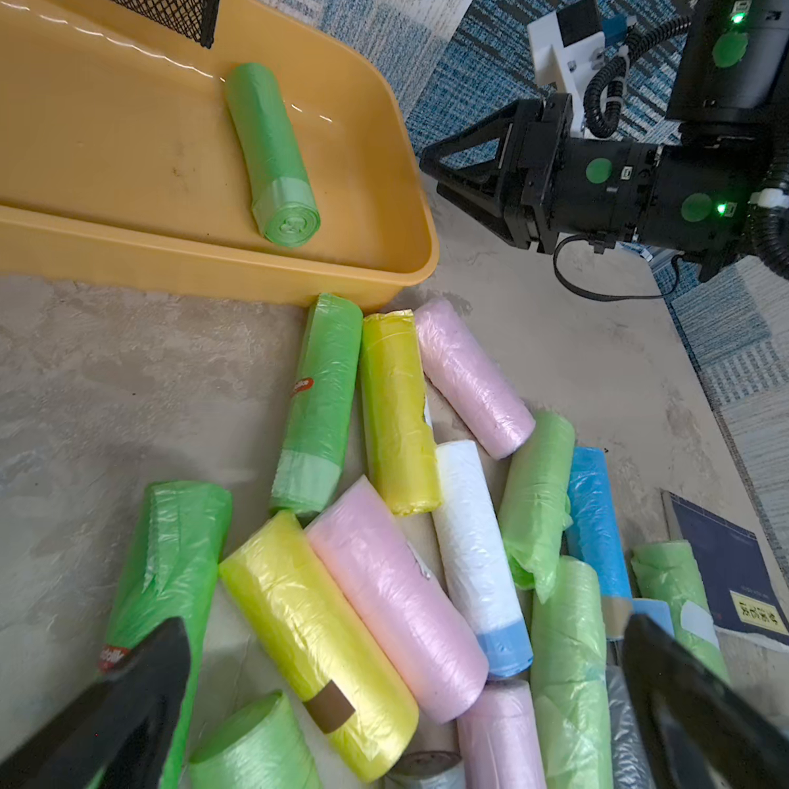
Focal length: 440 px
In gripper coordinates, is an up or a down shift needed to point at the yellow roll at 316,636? In the gripper frame, pointing straight at the yellow roll at 316,636 requires the gripper to move down.
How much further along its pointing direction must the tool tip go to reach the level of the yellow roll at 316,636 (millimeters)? I'd say 81 mm.
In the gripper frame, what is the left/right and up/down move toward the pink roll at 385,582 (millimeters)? In the end effector's frame, pointing the fingers straight at the pink roll at 385,582 calls for a shift of 13 mm to the left and 117 mm down.
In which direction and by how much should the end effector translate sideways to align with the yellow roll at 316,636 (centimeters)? About 4.6 cm to the left.
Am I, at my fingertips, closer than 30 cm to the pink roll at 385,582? yes
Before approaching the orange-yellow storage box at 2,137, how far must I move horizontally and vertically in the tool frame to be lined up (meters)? Go 0.253 m to the left and 0.092 m up.
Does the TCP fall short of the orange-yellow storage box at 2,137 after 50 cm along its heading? no
